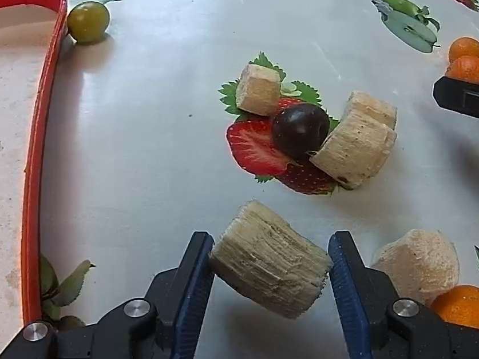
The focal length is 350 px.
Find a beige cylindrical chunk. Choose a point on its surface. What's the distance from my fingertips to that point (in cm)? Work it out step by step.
Where the fingertips would meet: pixel (269, 242), depth ~ 13.1 cm
Beige cylindrical chunk: pixel (268, 278), depth ~ 10.4 cm
Forward = object depth - fingertip depth = 10.4 - 13.1 = -2.7 cm
Right of the fingertips ~ 0.0 cm
Down from the fingertips ~ 0.5 cm
Distance = sqrt(forward**2 + right**2 + down**2) = sqrt((-2.7)**2 + 0.0**2 + 0.5**2) = 2.7 cm
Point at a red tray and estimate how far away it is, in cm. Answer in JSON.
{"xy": [40, 140], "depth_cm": 13.1}
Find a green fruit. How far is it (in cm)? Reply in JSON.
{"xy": [89, 22], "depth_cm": 18.0}
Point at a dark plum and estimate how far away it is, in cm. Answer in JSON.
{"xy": [300, 129], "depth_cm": 16.3}
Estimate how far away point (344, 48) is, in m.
0.240
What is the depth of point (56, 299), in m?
0.112
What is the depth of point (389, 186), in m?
0.181
